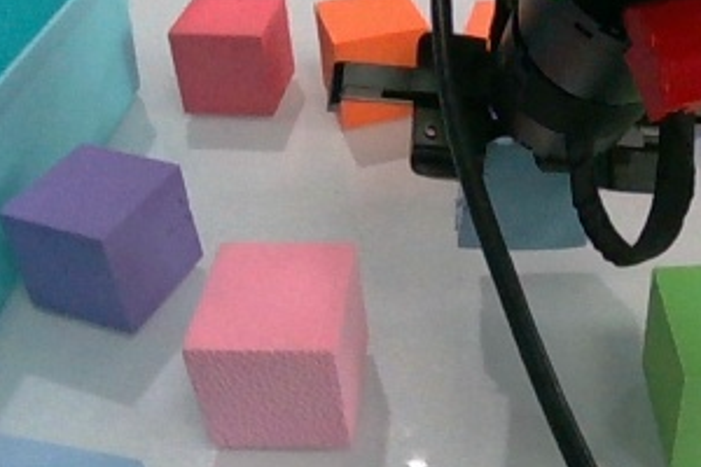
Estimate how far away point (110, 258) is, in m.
0.414
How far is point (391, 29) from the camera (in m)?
0.571
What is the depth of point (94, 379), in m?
0.429
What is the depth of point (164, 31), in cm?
58.8
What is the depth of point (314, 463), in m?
0.372
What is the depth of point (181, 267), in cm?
44.5
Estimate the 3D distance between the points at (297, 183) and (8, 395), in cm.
18.6
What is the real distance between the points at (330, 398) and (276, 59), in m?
0.278
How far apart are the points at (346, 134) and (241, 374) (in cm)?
24.3
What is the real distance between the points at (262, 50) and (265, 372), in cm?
27.0
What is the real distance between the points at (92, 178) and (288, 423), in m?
0.159
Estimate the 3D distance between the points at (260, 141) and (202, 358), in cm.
24.7
